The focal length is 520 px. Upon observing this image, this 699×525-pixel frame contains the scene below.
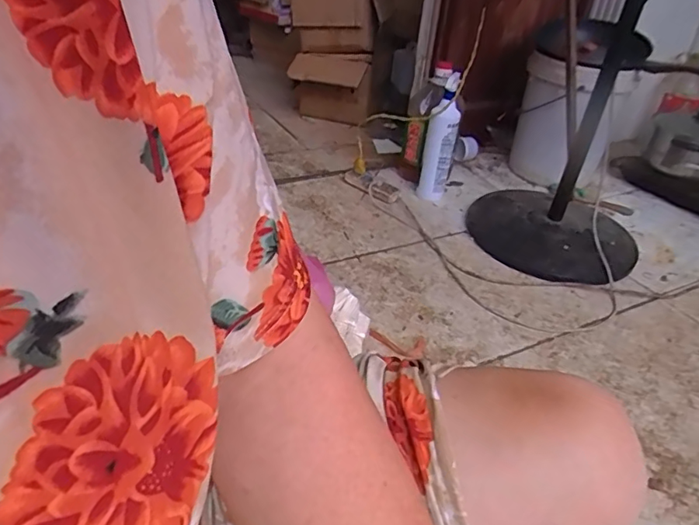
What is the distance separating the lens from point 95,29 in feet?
0.461

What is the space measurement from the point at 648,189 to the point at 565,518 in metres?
1.788

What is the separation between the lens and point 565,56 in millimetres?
1510

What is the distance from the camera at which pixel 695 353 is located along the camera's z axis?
3.543ft

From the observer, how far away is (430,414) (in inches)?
11.79

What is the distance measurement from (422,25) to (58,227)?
6.026 feet

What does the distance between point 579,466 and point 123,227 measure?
25.2 centimetres

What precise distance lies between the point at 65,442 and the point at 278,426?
123mm

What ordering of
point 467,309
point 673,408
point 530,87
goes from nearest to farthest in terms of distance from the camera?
point 673,408
point 467,309
point 530,87

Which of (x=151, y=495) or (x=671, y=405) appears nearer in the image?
(x=151, y=495)

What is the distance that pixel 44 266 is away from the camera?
13.6cm

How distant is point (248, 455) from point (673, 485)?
2.749 ft

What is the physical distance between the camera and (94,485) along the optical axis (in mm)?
135

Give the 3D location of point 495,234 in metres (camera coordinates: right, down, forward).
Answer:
(0.389, -0.073, 1.386)

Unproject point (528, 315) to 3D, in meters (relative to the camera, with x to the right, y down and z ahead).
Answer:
(0.394, 0.117, 1.147)

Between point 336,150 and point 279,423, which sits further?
point 336,150

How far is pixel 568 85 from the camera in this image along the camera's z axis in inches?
60.74

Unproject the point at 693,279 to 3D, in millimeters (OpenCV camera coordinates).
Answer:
(869, 42, 1319)

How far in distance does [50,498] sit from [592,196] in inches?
69.19

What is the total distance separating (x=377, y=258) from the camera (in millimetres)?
1278

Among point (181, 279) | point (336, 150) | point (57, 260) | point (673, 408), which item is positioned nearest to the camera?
point (57, 260)

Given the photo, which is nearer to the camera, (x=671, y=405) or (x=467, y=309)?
(x=671, y=405)

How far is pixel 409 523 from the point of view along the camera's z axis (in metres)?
0.240
